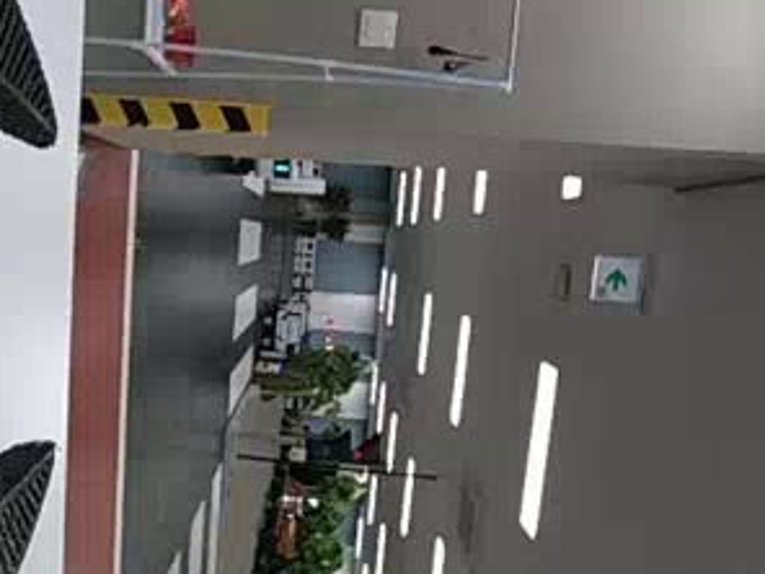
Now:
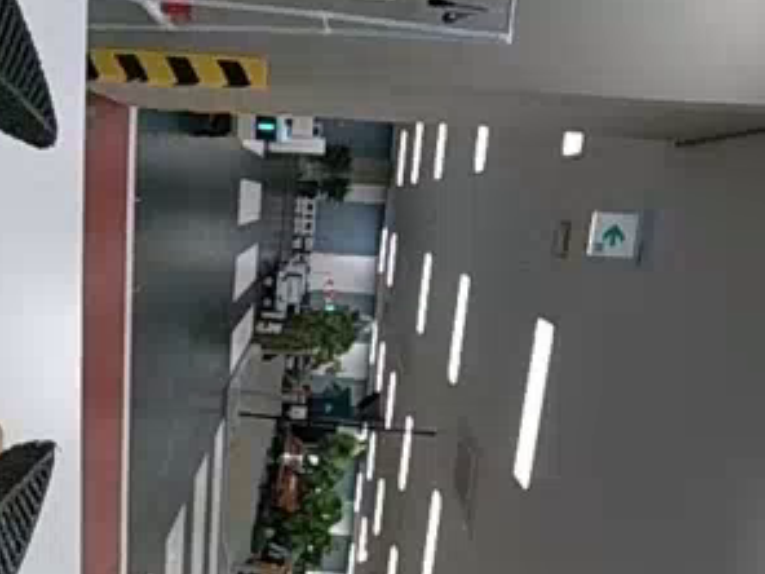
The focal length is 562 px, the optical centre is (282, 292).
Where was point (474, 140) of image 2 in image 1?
[472, 184]
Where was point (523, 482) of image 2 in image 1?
[529, 530]
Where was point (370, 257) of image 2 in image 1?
[370, 296]
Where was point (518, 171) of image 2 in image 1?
[517, 214]
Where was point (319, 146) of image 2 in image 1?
[319, 186]
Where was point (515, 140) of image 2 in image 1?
[514, 184]
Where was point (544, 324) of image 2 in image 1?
[547, 368]
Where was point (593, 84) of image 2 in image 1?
[592, 131]
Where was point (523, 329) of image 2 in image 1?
[526, 373]
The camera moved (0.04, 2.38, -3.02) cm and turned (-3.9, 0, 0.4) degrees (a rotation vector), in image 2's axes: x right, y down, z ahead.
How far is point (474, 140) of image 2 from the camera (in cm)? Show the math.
In image 1: (472, 184)
Lens distortion: small
With the camera's turn undone = (472, 184) rotated by (3.9, 0, -0.4) degrees = (474, 142)
Disparity in y = 142 - 140 = 2 px, too small to triangulate
Depth ≈ 659.0 cm
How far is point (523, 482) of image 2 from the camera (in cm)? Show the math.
In image 1: (529, 530)
Lens distortion: small
With the camera's turn undone = (529, 530) rotated by (3.9, 0, -0.4) degrees = (524, 484)
Disparity in y = 484 - 482 = 2 px, too small to triangulate
Depth ≈ 409.3 cm
